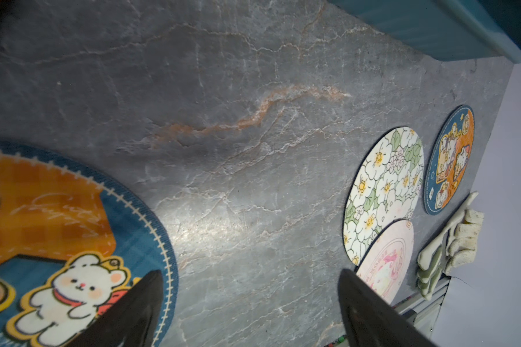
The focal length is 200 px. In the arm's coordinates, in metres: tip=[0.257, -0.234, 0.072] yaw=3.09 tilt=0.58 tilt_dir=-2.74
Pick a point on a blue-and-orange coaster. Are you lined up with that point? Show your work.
Blue-and-orange coaster: at (451, 159)
Spot straight below the gripper: (205, 230)
Offset right in the image ≈ 0.429 m
Offset up in the image ≈ 0.014 m
Image right, in the arm's axes = (cos(yaw), sin(yaw)) = (cos(3.09), sin(3.09)) = (-0.999, 0.052)
Image up, in the arm's axes = (-sin(yaw), cos(yaw)) = (-0.052, -0.999)
Move = offset right · image right + offset up · image up = 0.429 · (-0.999, 0.052) + 0.014 · (-0.052, -0.999) = (-0.429, 0.008) m
Goal = tip + move = (0.257, -0.234) + (-0.429, 0.008) = (-0.172, -0.226) m
Length of the move = √((-0.429)² + 0.008²) = 0.429 m
Lined up (within 0.02 m)? 0.429 ≥ 0.02, so no
